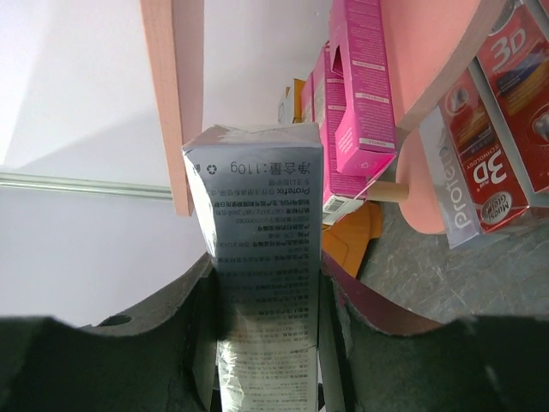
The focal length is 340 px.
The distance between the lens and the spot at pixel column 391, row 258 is 59.8 centimetres.
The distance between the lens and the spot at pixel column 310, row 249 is 11.2 centimetres.
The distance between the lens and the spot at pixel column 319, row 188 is 10.5 centimetres.
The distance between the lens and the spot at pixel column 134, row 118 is 70.1 centimetres.
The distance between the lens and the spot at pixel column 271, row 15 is 48.4 centimetres.
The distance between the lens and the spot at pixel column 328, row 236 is 61.4 centimetres.
